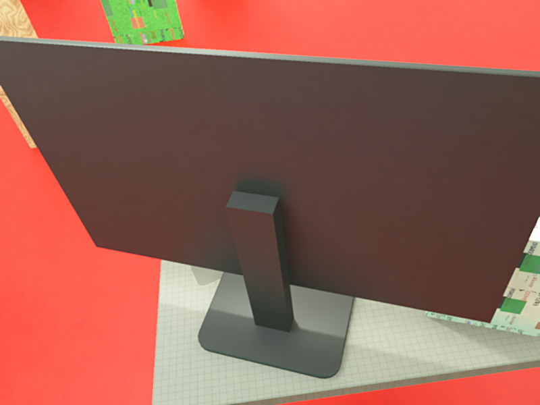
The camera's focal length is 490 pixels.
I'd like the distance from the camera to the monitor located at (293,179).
From where the picture was taken, the monitor located at (293,179) is about 20.6 inches away.
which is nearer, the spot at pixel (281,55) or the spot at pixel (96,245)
Of the spot at pixel (281,55) and the spot at pixel (96,245), the shallower in depth is the spot at pixel (281,55).
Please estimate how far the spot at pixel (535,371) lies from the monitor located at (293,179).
As the crow flies, the spot at pixel (535,371) to the monitor located at (293,179) is 43.8 inches.
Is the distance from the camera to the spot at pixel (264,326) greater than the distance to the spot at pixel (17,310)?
Nope.
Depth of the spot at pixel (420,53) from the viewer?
From the viewpoint of this photo, the spot at pixel (420,53) is 92.4 inches away.
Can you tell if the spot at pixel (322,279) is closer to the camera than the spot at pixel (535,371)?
Yep.
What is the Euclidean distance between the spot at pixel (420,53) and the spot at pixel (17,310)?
A straight line from the spot at pixel (420,53) to the spot at pixel (17,310) would be 79.7 inches long.
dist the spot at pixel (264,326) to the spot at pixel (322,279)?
The real-world distance between the spot at pixel (264,326) and the spot at pixel (322,279) is approximately 5.9 inches.
